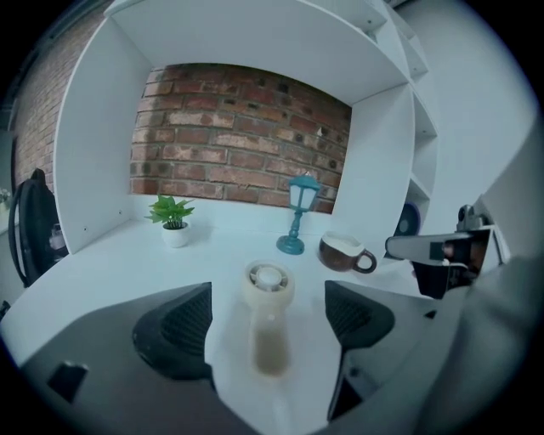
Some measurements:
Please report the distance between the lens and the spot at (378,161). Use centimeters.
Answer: 27.6 centimeters.
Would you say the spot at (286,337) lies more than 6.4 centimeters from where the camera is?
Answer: Yes.
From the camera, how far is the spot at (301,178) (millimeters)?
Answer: 268 millimeters.
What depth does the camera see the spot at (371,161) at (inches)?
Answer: 11.7 inches.
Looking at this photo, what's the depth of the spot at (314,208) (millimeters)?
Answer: 547 millimeters.
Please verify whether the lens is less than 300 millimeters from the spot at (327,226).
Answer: No.
